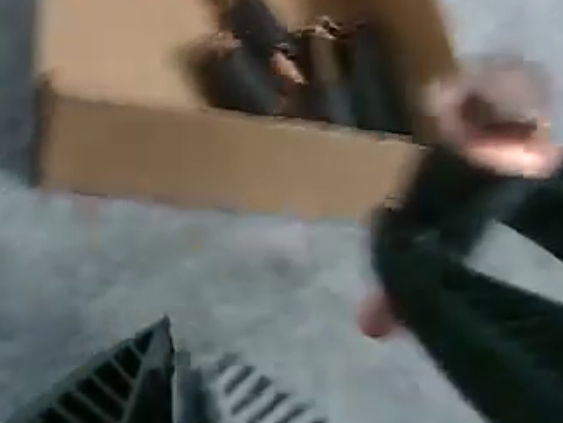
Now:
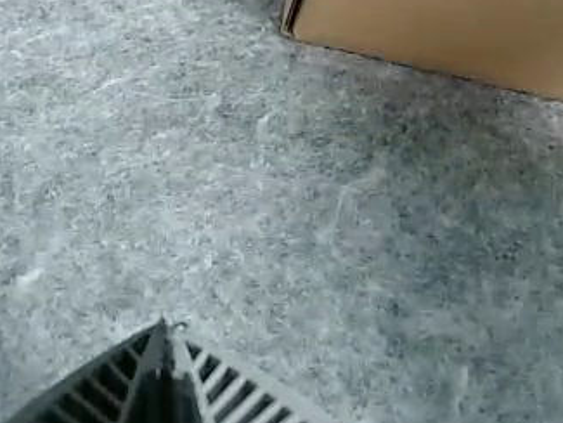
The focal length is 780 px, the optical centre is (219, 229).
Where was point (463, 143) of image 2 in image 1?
[188, 256]
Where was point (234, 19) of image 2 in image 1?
out of view
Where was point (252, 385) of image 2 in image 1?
on the gripper
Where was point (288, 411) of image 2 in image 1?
on the gripper
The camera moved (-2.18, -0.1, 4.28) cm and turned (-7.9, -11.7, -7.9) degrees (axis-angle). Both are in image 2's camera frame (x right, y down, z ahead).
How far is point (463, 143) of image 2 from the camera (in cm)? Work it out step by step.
Match in image 1: (188, 256)
Lens distortion: small
With the camera's turn undone = (188, 256) rotated by (7.9, 11.7, 7.9) degrees = (352, 154)
Disparity in x = 352 - 463 = -111 px
Pixels from centre = 352 - 219 = 133 px
Depth = (focal length * move right - pixels from centre * move ahead) / disparity = (780 * (-2.18) - 133 * 4.28) / (-111) = (-1700.4 - 569.24) / (-111) = -2269.64 / (-111) = 20.4 cm
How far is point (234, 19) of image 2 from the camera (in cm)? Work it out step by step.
Match in image 1: out of view, so can't triangulate
Depth by eye: about 21.7 cm
